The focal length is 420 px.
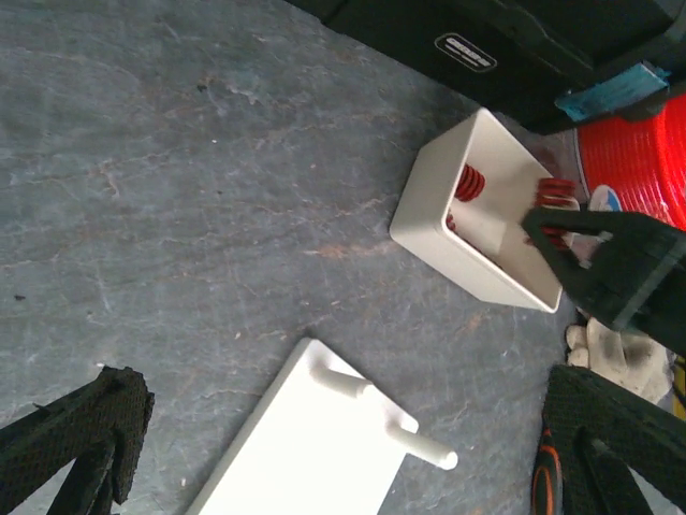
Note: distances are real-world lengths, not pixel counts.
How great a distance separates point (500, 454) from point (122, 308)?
0.35m

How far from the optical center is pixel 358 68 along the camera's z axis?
0.35 m

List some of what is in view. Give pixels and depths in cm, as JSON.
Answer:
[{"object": "white bin", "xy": [451, 242], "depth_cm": 30.1}]

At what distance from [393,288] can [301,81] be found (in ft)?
0.59

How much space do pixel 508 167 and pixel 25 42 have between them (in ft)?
1.19

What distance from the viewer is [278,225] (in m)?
0.30

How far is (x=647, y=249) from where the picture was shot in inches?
9.02

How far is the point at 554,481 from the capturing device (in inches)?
15.77

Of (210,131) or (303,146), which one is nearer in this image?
(210,131)

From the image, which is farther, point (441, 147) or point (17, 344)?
point (441, 147)

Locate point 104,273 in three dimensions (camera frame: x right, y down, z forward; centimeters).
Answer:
(-13.7, 0.9, 24.2)

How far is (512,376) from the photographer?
1.347 feet

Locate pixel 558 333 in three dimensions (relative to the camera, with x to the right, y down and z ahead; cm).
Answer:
(23.9, 8.4, 45.7)

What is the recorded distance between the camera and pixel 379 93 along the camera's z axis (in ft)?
1.19

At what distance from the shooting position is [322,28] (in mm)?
338

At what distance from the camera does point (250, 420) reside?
0.884 feet

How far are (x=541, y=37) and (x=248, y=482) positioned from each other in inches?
14.76

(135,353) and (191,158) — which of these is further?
(191,158)
